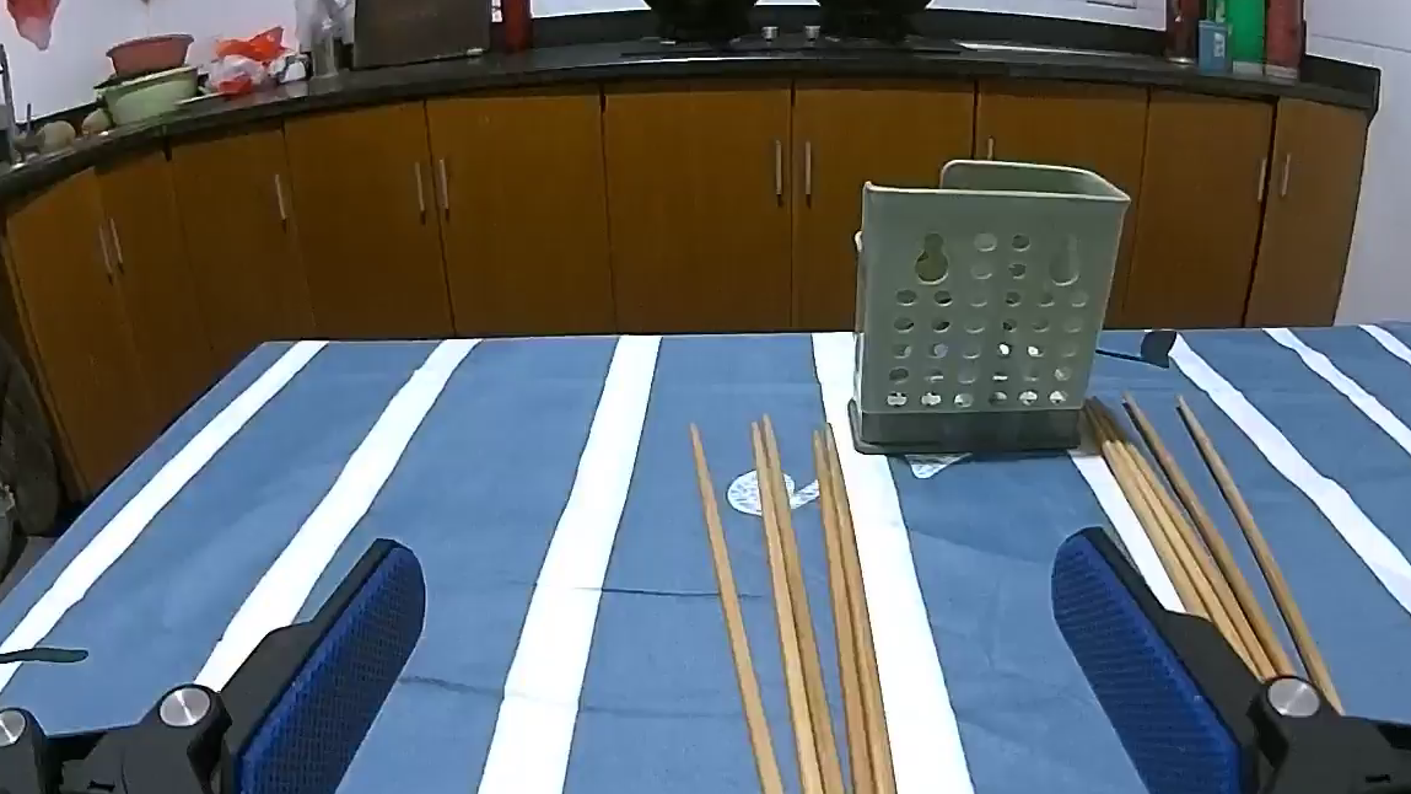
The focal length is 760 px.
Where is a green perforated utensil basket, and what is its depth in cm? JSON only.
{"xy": [984, 277], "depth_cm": 35.2}
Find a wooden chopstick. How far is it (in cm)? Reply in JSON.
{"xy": [711, 515], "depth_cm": 34.6}
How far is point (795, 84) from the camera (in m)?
1.451
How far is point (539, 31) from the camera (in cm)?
190.9
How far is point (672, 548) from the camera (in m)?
0.325
